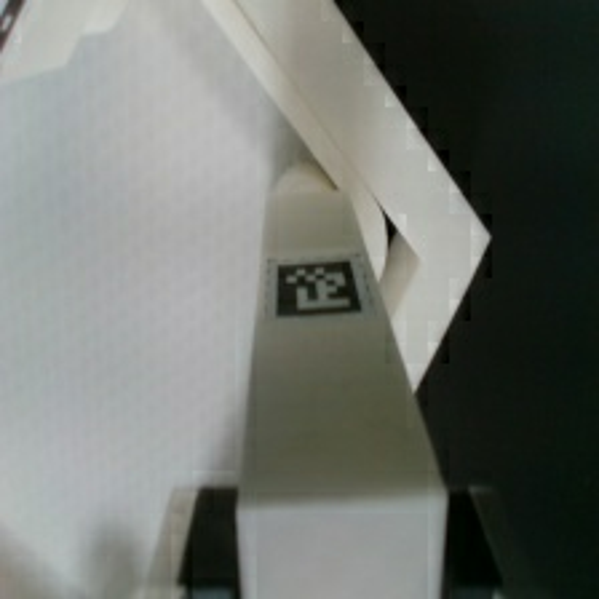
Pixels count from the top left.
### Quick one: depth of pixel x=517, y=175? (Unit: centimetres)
About 19.2 centimetres from the camera.

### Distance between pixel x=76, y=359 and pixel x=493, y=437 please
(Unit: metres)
The distance is about 0.204 metres.

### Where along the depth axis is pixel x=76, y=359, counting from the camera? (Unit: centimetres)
19.4 centimetres or so.

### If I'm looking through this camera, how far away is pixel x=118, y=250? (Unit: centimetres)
Approximately 18.6 centimetres.

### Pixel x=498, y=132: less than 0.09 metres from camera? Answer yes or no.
no

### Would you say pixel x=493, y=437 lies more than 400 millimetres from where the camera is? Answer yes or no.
no

